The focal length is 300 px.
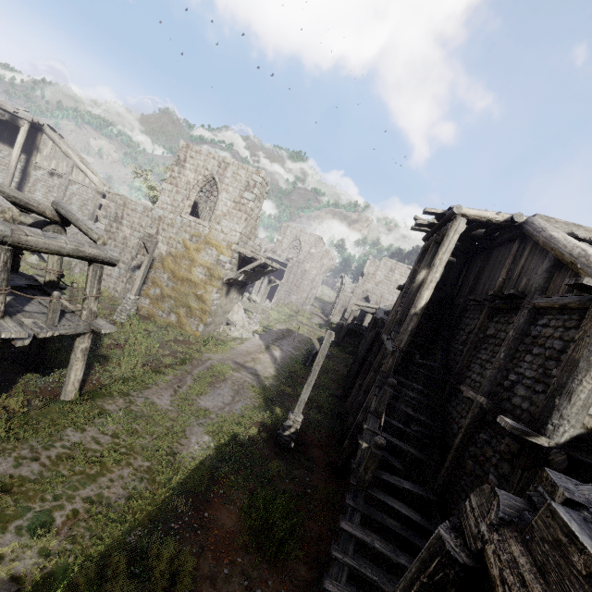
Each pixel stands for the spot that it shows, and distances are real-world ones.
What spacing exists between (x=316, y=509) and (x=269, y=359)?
11.3 m

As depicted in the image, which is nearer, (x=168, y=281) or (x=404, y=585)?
(x=404, y=585)

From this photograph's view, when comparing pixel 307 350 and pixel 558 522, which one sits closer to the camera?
pixel 558 522

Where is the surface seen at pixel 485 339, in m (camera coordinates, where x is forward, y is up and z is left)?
(9.39, -1.36, -6.00)

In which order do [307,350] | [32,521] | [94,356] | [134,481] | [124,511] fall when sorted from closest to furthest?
[32,521] < [124,511] < [134,481] < [94,356] < [307,350]

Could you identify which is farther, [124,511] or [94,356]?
[94,356]

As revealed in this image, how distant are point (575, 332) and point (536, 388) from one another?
134cm

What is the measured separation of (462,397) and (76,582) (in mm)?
9817

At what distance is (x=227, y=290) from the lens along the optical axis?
20531 mm

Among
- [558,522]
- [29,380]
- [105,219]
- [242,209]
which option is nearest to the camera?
[558,522]

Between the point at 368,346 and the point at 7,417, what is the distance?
1580 cm

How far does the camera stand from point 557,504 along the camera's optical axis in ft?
6.98

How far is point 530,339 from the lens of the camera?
23.1 ft

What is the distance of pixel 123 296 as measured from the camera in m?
19.7

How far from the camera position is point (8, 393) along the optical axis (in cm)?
877

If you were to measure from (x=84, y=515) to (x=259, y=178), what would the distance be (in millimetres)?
17189

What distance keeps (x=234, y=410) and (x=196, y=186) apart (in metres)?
14.0

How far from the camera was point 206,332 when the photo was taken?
2008cm

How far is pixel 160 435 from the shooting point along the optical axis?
928cm

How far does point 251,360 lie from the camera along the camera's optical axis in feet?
61.0

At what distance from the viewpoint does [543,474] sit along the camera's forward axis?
8.44 ft

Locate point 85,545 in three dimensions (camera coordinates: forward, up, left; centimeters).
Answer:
(567, -477, 403)

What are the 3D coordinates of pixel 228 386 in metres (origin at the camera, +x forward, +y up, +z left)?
(14.26, -4.34, 3.23)
